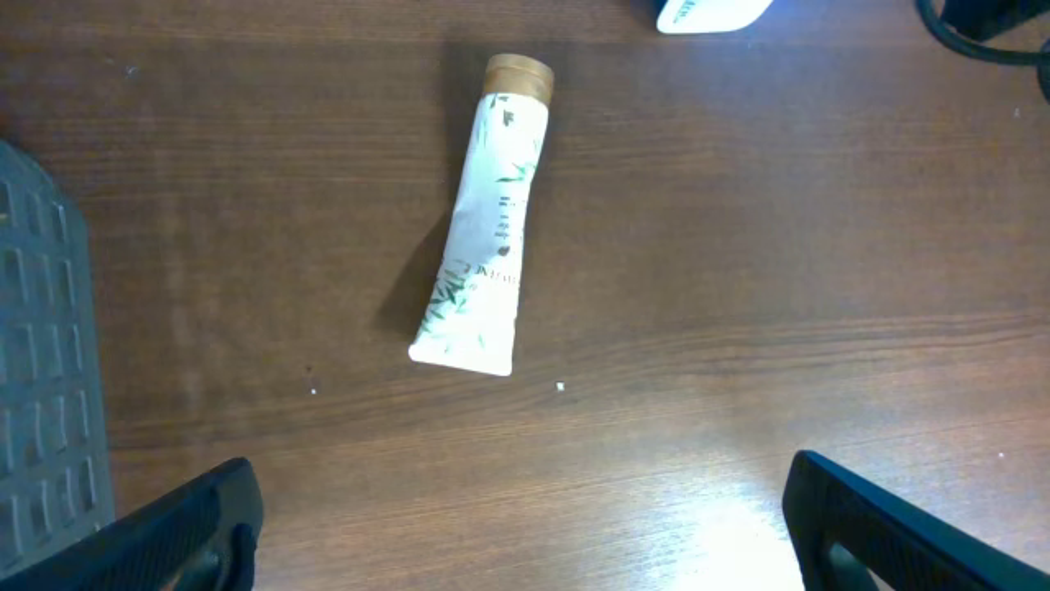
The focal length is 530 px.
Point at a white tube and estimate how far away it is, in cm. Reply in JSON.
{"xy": [465, 339], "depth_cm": 35.4}
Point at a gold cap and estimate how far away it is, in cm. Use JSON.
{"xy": [519, 74], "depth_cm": 34.9}
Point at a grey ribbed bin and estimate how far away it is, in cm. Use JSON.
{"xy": [56, 490], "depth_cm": 25.5}
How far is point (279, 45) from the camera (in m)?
0.36
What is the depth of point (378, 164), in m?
0.38
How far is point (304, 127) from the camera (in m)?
0.37
